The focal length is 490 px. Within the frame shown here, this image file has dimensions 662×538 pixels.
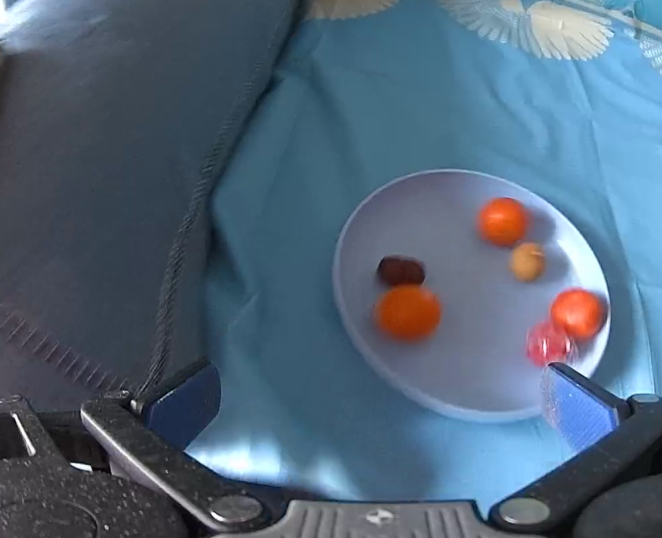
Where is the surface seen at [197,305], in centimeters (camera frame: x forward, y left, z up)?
(30.1, 8.4, -2.3)

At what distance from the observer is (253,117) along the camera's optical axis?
42.1cm

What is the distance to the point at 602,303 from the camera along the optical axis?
30.2cm

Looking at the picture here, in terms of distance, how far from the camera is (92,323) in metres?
0.207

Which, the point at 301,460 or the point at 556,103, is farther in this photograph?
the point at 556,103

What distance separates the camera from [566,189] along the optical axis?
1.321ft

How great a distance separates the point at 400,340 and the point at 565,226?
0.530ft

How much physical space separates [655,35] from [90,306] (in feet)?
2.520

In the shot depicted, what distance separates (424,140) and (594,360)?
240 mm

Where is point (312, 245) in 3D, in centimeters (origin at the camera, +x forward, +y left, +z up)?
(34.8, 1.3, 1.6)

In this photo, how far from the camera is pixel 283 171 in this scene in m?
0.389

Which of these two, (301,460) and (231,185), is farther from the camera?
(231,185)

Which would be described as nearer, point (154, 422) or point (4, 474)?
point (4, 474)

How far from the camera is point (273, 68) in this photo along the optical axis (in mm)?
465

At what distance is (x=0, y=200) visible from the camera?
180 mm

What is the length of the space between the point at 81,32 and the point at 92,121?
0.225 ft

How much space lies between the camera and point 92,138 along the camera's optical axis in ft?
0.740
